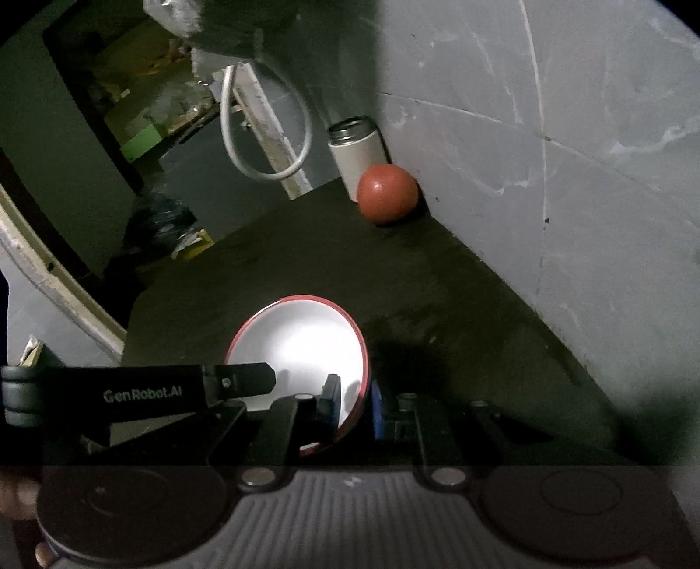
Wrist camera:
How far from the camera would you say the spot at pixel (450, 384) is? 22.9 centimeters
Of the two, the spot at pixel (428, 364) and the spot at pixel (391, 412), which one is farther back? the spot at pixel (428, 364)
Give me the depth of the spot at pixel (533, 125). 14.3 centimeters
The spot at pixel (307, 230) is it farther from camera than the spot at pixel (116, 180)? nope
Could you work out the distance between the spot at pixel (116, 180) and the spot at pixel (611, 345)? 218.5 centimeters
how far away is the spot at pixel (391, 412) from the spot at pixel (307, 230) 37.1 centimeters
